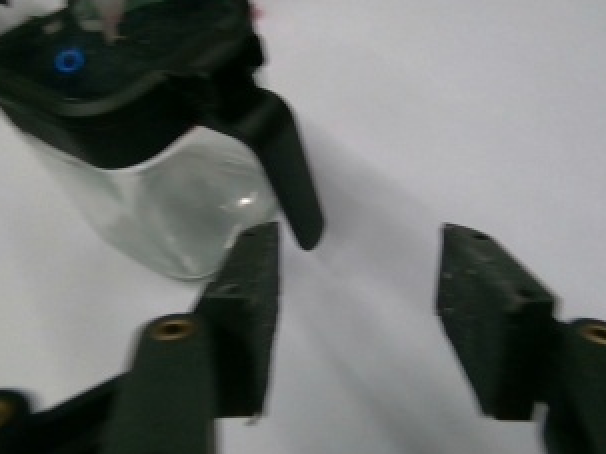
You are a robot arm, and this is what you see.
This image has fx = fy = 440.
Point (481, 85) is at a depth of 23 cm.
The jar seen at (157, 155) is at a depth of 13 cm.
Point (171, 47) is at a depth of 12 cm.
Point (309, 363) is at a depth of 15 cm.
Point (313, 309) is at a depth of 17 cm.
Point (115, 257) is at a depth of 20 cm.
